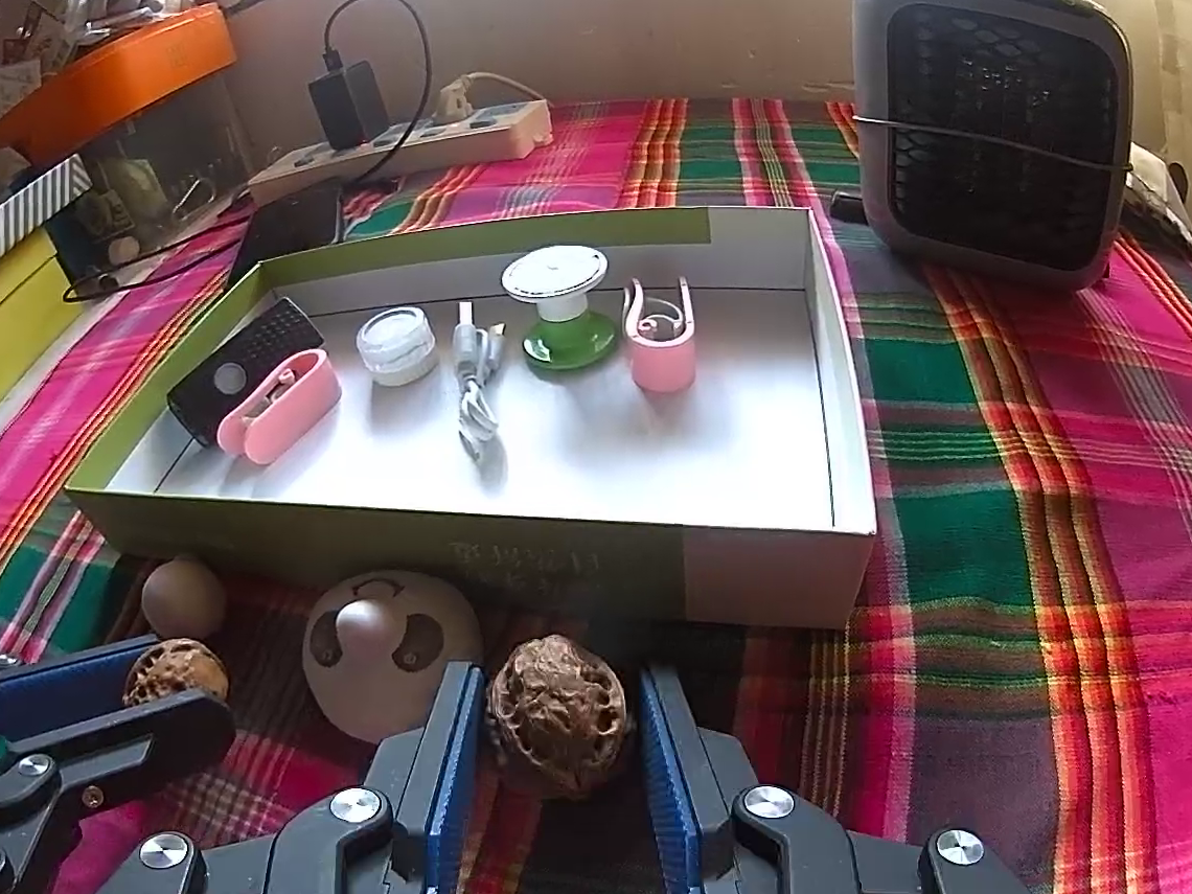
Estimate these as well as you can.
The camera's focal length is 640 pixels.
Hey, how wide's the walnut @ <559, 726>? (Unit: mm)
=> About 25 mm across.
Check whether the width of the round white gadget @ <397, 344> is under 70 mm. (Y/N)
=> Y.
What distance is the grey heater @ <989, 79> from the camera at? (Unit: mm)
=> Around 150 mm.
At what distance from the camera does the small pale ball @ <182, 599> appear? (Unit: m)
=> It's about 0.155 m away.
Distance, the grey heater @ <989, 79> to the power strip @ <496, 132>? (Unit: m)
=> Just about 0.315 m.
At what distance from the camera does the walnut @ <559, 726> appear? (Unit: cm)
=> Somewhere near 10.5 cm.
